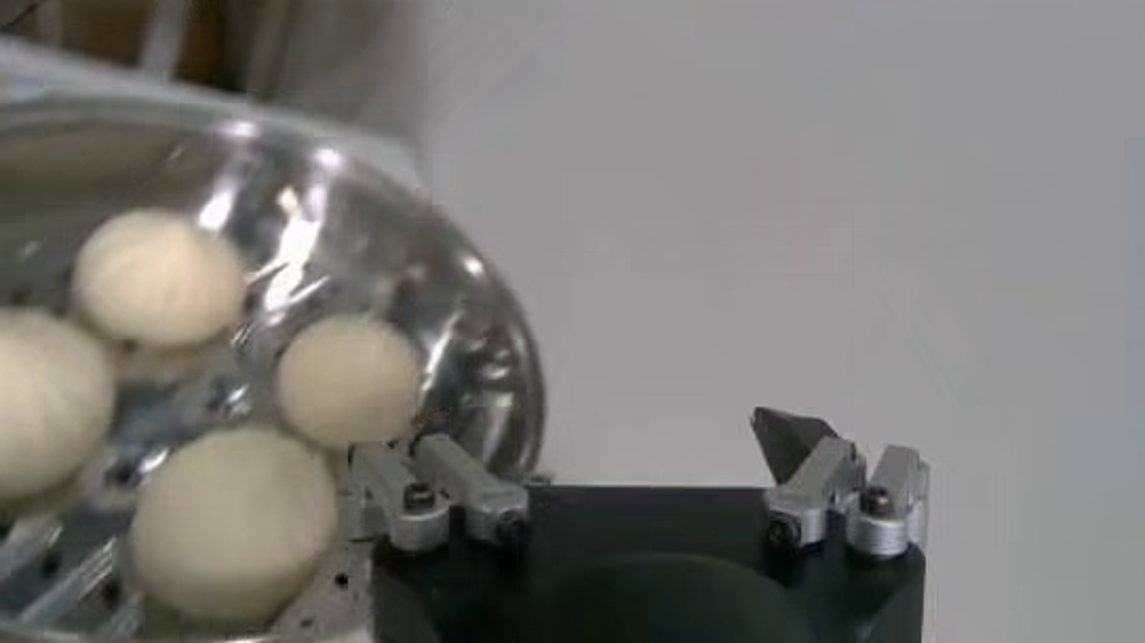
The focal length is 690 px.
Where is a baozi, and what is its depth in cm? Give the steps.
Position in the image: (159, 275)
Edges: (145, 343), (176, 214)
Span in the image = sqrt((176 - 145)**2 + (343 - 214)**2) = 133 px
True span ~ 6.6 cm
Distance = focal length * true span / span in the image = 690 * 6.6 / 133 = 34.2 cm
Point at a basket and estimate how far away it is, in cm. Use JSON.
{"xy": [481, 342], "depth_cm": 39.3}
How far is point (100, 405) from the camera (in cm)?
28.2
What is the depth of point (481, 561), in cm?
13.9
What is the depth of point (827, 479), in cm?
16.6
